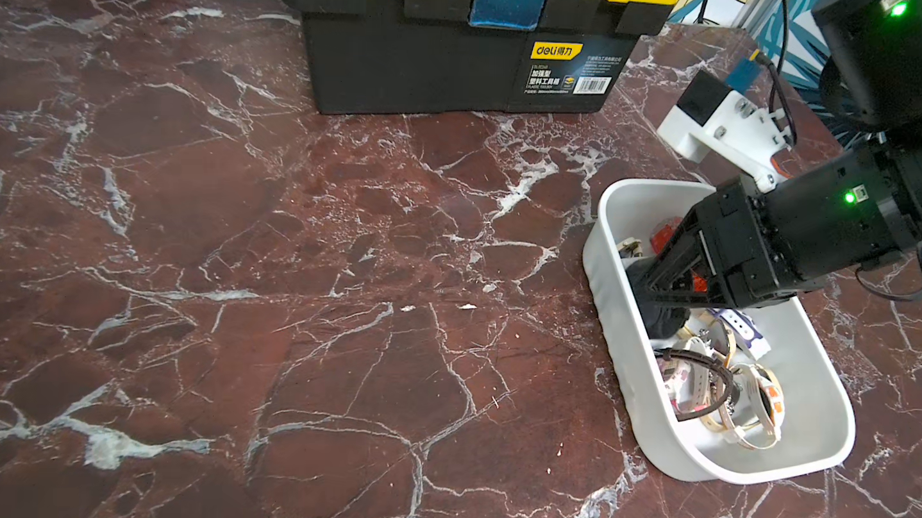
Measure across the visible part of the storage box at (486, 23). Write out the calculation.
Actual span ≈ 33.3 cm
Edge pixels: (302, 23), (663, 23)
Apparent span = 663 - 302 = 361 px
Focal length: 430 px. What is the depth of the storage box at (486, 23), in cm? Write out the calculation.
Distance from the camera = focal length * actual span / apparent span = 430 * 33.3 / 361 = 39.7 cm
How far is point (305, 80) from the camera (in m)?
0.436
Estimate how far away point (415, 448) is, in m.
0.300
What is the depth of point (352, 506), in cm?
27.5
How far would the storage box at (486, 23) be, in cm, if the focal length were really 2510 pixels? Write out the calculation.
Distance from the camera = focal length * actual span / apparent span = 2510 * 33.3 / 361 = 231.5 cm
